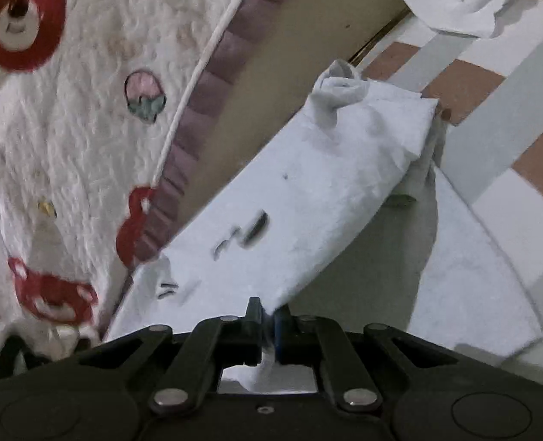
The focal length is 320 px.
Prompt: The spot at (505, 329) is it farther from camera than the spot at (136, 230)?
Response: No.

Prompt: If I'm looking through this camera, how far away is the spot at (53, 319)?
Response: 64.3 cm.

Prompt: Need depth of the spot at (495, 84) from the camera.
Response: 19.9 cm.

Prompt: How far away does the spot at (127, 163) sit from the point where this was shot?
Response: 45.5 cm.

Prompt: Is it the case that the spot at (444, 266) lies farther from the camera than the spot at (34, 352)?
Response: No.

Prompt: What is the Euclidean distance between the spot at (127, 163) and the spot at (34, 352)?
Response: 42.8 cm.

